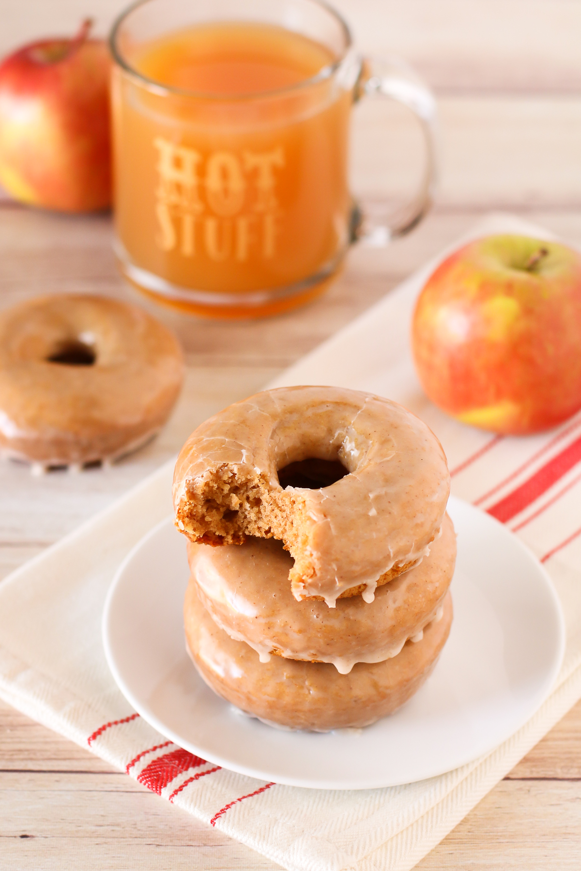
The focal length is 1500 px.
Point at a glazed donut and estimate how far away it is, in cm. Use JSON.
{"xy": [325, 515], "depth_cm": 39.4}
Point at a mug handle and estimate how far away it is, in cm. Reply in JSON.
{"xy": [424, 110], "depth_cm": 58.8}
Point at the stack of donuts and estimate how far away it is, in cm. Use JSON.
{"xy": [314, 554], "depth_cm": 39.1}
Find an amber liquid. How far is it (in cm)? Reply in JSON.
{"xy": [231, 162], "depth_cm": 55.3}
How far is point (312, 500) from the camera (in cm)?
39.5
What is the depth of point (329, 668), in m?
0.423
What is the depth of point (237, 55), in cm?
58.6
